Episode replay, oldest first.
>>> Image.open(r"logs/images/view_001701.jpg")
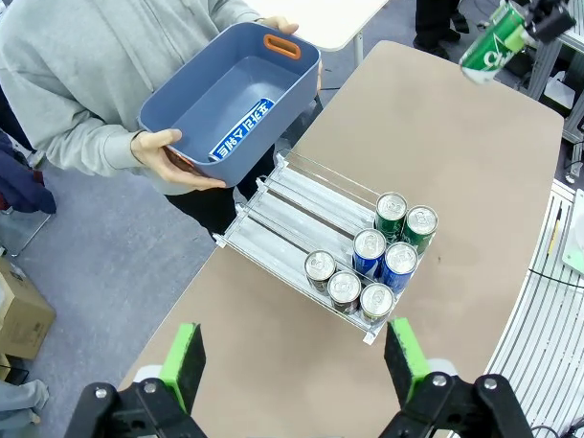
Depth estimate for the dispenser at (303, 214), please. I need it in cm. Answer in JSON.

{"estimate_cm": 72.1}

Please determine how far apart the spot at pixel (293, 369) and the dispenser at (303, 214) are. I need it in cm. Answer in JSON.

{"estimate_cm": 31.5}

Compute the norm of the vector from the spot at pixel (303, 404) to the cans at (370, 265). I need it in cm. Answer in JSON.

{"estimate_cm": 28.3}

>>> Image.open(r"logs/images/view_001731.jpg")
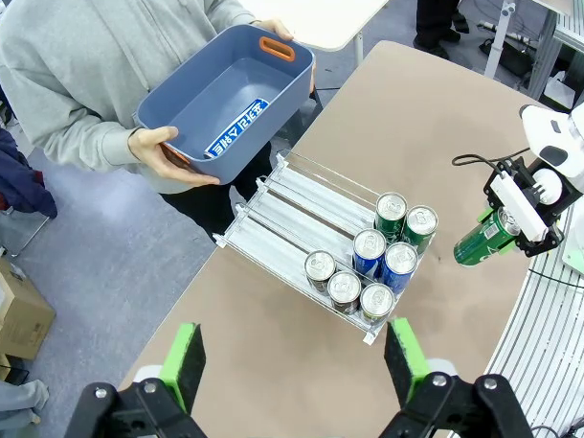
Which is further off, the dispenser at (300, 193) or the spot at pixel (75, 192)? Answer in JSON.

{"estimate": "spot at pixel (75, 192)"}

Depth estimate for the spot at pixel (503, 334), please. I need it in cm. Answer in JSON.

{"estimate_cm": 55.5}

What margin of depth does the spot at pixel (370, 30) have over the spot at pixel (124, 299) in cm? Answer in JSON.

{"estimate_cm": 60.3}

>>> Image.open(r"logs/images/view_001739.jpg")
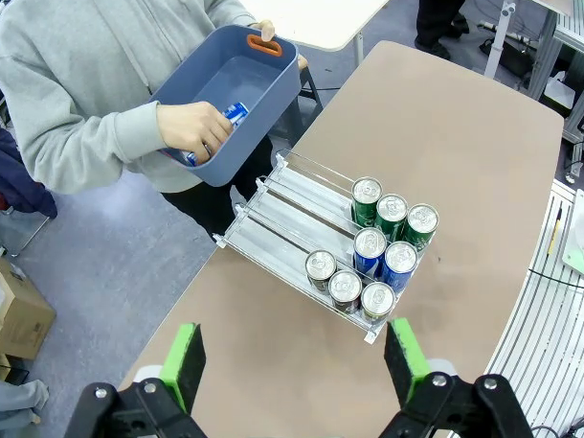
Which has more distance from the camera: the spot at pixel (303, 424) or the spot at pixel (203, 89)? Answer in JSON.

{"estimate": "spot at pixel (203, 89)"}

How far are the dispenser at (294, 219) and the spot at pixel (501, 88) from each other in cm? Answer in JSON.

{"estimate_cm": 68.1}

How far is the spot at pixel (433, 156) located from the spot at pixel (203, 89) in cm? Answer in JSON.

{"estimate_cm": 51.9}

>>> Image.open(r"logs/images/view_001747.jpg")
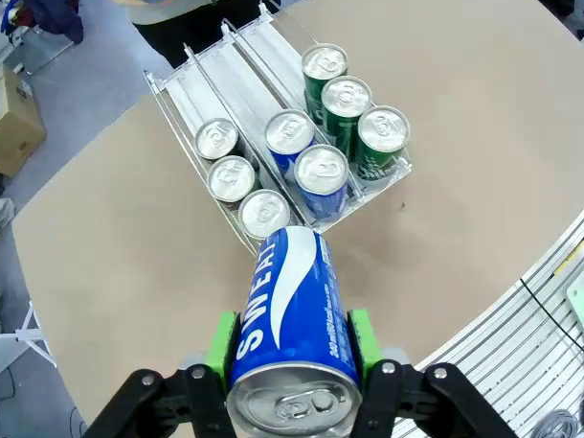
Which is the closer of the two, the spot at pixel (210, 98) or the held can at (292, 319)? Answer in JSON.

{"estimate": "held can at (292, 319)"}

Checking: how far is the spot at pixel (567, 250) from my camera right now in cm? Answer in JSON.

{"estimate_cm": 52.1}

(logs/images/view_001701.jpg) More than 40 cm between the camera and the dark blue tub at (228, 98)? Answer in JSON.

{"estimate": true}

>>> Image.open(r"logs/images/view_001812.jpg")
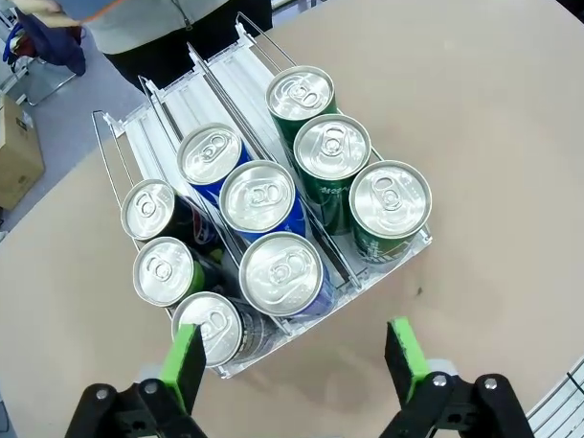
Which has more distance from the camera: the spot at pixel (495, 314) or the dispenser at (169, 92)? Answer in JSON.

{"estimate": "dispenser at (169, 92)"}

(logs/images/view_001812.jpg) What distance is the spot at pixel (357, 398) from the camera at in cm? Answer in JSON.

{"estimate_cm": 30.0}

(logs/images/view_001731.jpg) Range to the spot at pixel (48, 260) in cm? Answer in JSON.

{"estimate_cm": 189.8}

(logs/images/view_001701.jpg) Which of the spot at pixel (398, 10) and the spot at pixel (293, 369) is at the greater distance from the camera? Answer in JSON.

{"estimate": "spot at pixel (398, 10)"}

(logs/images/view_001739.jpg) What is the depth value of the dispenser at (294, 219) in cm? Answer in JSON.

{"estimate_cm": 71.9}

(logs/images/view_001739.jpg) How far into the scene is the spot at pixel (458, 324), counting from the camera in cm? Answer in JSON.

{"estimate_cm": 57.4}

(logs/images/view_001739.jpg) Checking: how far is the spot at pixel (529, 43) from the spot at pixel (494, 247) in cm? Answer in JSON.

{"estimate_cm": 238.2}

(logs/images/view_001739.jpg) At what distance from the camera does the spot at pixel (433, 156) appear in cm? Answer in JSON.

{"estimate_cm": 73.0}

